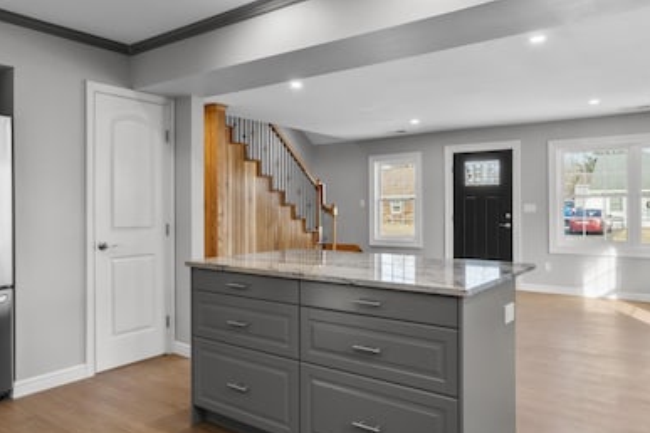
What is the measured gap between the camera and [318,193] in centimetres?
792

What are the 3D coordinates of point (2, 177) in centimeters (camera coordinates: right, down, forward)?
(-209, -26, 332)

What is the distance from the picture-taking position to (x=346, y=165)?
369 inches

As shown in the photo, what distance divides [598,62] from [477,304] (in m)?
3.25

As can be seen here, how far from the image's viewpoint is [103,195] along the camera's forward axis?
391cm

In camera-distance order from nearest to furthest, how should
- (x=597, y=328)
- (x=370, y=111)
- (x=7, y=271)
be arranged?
(x=7, y=271) → (x=597, y=328) → (x=370, y=111)

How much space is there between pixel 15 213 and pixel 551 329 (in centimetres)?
485

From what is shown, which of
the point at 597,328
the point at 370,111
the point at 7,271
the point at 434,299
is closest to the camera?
the point at 434,299

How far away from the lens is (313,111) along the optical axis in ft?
21.5

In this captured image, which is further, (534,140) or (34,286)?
(534,140)

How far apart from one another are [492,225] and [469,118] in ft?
5.94

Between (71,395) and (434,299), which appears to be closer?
(434,299)

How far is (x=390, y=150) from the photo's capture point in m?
8.79

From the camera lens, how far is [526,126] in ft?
24.2

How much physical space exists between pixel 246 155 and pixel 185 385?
331 cm

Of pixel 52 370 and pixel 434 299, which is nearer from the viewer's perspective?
pixel 434 299

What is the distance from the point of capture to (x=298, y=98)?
575 centimetres

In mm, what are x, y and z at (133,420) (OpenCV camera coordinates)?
(-1138, 1211, 3055)

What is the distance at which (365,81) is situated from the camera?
4.98m

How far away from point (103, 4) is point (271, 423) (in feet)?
8.90

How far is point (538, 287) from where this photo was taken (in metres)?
7.38

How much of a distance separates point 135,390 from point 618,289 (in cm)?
614

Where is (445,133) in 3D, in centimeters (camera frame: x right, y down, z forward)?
(196, -135, 815)
